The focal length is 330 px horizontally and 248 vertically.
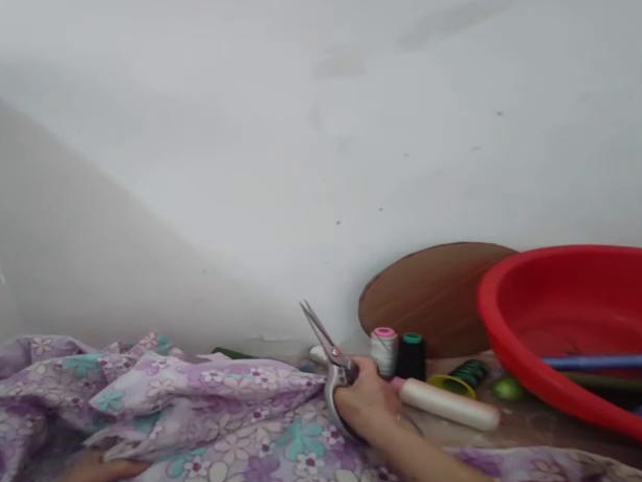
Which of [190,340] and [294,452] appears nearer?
[294,452]

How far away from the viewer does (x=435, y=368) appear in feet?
1.919

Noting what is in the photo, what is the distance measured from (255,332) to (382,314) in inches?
9.72

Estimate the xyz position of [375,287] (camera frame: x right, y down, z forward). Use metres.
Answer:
(0.085, 0.105, 0.583)

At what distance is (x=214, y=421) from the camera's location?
1.103ft

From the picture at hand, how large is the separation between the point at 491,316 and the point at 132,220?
0.592 m

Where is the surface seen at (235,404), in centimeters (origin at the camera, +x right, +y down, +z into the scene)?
(-10.0, 27.0, 36.3)

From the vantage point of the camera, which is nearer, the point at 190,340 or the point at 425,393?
the point at 425,393

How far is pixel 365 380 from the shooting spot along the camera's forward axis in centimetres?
38.1

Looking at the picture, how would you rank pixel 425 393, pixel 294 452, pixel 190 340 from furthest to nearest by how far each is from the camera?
pixel 190 340
pixel 425 393
pixel 294 452

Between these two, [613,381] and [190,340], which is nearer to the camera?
[613,381]

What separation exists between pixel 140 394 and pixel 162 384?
2.7cm

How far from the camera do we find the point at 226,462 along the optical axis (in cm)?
28.6

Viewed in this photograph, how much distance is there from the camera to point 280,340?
0.646 m

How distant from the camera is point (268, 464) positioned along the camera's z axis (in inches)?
12.16

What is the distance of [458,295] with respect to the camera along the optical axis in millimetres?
620

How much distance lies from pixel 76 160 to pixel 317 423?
677 mm

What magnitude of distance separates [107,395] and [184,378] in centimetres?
8.5

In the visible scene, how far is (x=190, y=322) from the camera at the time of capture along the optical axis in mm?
625

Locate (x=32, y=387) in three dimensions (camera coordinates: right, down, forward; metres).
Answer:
(-0.357, 0.244, 0.303)

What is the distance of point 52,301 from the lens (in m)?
0.575

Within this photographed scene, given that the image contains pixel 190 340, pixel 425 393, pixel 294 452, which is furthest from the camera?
pixel 190 340

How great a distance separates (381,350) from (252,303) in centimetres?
24.9
